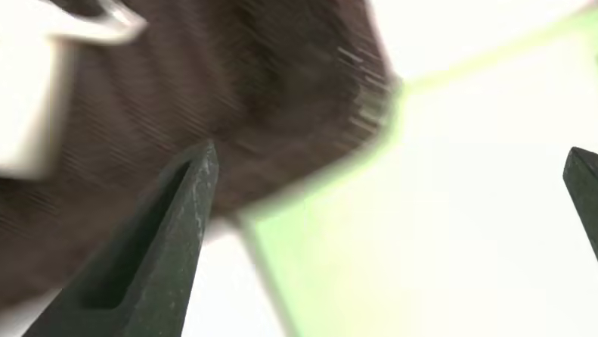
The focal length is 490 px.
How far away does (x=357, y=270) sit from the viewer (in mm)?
288

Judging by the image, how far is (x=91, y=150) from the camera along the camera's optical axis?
0.271 meters

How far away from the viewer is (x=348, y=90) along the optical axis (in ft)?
0.680

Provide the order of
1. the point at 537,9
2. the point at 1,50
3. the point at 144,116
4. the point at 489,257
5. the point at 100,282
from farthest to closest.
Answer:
the point at 537,9 > the point at 489,257 > the point at 144,116 > the point at 1,50 > the point at 100,282

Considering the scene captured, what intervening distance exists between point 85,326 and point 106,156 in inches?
8.34

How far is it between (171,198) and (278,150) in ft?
0.336

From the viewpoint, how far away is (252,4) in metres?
0.266

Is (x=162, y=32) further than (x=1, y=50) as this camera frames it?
Yes

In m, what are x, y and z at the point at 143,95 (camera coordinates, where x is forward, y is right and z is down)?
(0.275, -0.083, -0.040)

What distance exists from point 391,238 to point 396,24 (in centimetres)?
13.5

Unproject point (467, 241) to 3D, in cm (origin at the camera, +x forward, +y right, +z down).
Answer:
(29.7, 10.6, 4.6)

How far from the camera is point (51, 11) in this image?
0.264 m

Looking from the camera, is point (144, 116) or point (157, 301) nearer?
point (157, 301)

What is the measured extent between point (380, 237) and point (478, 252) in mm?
64

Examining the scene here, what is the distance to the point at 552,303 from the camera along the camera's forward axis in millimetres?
298

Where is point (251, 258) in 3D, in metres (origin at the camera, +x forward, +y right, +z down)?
(0.284, -0.027, 0.052)

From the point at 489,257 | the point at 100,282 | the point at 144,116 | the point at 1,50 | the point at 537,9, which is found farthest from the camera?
the point at 537,9

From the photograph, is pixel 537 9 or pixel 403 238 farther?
pixel 537 9

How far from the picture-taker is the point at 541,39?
0.317 m

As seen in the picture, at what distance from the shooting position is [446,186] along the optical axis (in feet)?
0.982

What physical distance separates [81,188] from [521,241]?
0.860 feet

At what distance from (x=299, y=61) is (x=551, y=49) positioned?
0.188 meters

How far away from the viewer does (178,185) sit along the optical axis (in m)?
0.107
